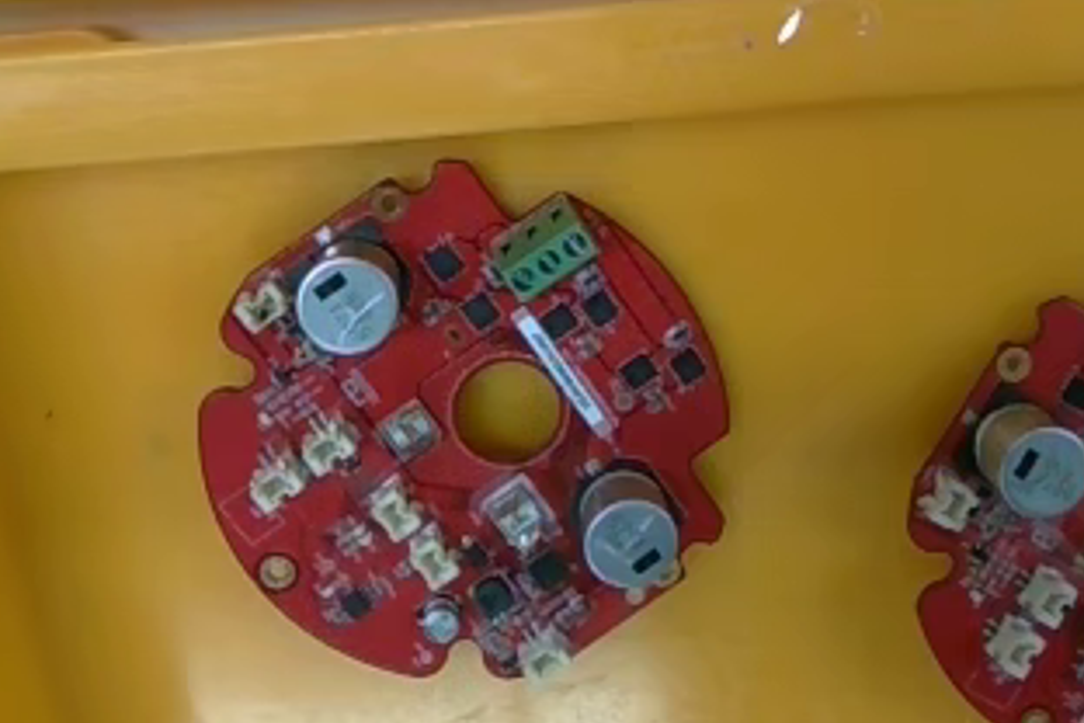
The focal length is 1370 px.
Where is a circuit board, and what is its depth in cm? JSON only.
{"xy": [342, 467], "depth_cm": 23.8}
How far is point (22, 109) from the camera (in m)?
0.168
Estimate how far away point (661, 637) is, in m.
0.263
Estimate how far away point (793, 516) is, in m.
0.256
